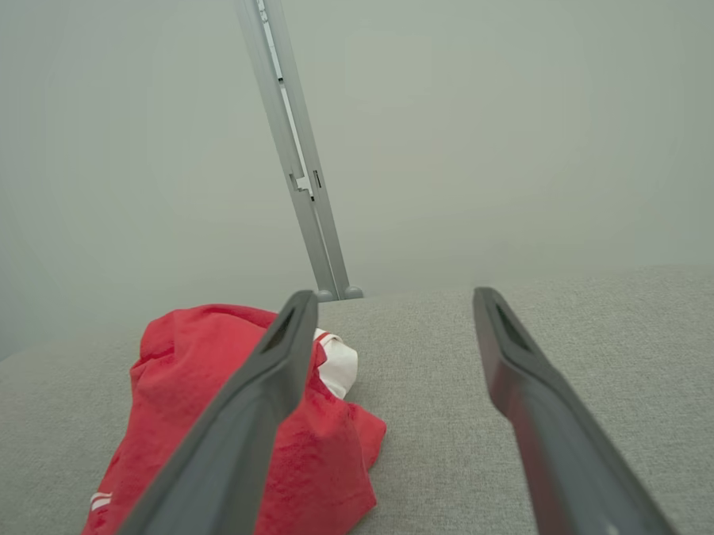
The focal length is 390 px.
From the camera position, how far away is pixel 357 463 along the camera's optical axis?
211 millimetres

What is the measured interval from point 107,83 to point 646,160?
1.05m

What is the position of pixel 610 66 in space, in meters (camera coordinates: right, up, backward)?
(0.441, 0.350, -0.644)

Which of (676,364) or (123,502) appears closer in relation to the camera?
(123,502)

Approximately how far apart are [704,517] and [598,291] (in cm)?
26.6

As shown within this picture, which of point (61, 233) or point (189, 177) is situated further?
point (61, 233)

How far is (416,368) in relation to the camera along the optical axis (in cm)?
35.1

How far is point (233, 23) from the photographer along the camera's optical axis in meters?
0.71

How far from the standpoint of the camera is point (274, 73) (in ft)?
2.42

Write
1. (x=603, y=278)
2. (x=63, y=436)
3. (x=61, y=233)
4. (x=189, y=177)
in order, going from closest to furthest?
(x=63, y=436), (x=603, y=278), (x=189, y=177), (x=61, y=233)

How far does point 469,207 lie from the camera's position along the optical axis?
0.78 meters

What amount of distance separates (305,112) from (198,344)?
0.64 metres

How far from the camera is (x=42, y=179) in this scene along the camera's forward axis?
0.89m

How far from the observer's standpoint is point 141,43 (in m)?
0.75

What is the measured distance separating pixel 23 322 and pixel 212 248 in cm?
61.8

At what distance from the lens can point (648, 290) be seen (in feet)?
1.32

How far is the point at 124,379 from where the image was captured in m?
0.45

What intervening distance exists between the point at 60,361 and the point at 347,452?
531 mm

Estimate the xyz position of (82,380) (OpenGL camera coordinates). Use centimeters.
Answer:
(-32.7, -13.5, -47.6)

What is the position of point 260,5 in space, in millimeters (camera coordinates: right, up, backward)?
(-170, 467, -695)

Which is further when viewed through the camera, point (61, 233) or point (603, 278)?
point (61, 233)

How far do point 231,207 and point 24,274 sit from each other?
0.60 m

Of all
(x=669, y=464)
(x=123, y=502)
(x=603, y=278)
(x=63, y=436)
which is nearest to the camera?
(x=123, y=502)
